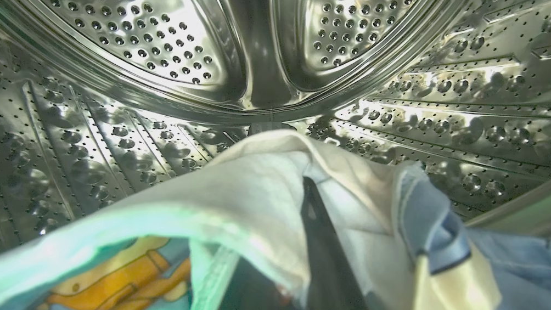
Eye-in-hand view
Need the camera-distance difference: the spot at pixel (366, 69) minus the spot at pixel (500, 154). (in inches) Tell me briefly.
Roughly 5.8 inches farther from the camera.

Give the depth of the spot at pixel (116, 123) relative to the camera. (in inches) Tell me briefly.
It's roughly 12.9 inches from the lens.

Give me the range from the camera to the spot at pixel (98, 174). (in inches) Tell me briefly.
Roughly 11.0 inches from the viewpoint.

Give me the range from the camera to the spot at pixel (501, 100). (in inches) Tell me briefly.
Maybe 8.1 inches.

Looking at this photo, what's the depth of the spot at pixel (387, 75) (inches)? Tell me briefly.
I'd say 12.9 inches.

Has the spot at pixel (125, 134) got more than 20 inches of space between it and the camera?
Nope.

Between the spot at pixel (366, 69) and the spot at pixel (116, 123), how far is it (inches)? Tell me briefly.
About 12.3 inches, straight-line.

